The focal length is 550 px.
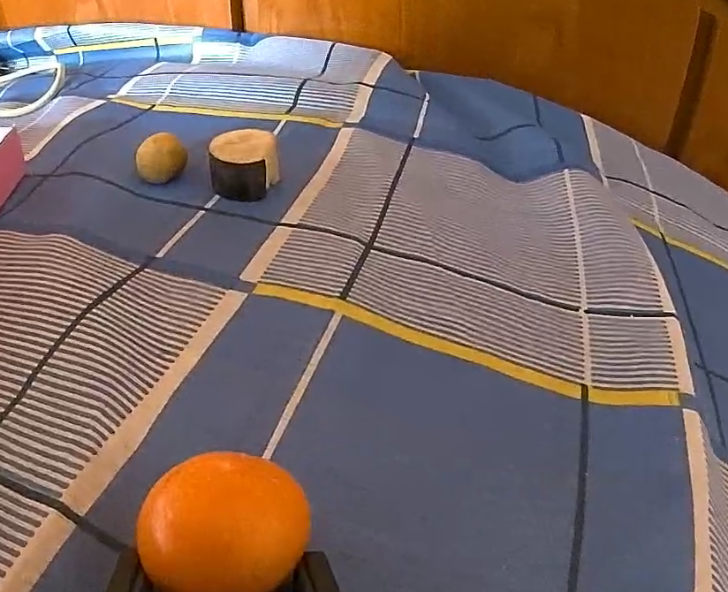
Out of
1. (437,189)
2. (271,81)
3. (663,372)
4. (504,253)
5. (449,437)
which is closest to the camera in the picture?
(449,437)

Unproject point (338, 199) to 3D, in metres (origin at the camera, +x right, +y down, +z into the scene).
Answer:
(-0.011, -0.047, 0.260)

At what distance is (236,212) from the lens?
0.797 ft

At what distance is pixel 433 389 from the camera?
0.173m

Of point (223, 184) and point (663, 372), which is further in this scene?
point (223, 184)

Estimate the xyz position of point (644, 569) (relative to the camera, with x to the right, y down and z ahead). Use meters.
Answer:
(0.085, 0.069, 0.127)

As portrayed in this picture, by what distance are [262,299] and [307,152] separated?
5.10 inches

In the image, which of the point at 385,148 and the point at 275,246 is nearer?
the point at 275,246

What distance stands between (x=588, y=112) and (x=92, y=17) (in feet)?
1.513

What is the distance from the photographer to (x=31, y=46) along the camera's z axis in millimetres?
452

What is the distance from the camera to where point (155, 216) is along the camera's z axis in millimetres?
233

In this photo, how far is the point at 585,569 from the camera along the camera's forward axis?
0.421ft

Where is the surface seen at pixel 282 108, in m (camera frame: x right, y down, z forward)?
(-0.045, -0.121, 0.332)

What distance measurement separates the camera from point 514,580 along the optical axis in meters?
0.124

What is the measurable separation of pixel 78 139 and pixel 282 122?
12.3cm

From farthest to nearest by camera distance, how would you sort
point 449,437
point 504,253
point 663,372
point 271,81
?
point 271,81 > point 504,253 > point 663,372 > point 449,437

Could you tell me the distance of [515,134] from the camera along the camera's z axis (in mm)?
329

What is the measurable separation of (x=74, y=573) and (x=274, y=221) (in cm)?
17.1

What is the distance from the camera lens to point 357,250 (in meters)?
0.228

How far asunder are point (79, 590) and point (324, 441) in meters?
0.078

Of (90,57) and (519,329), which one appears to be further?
(90,57)

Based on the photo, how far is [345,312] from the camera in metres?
0.196
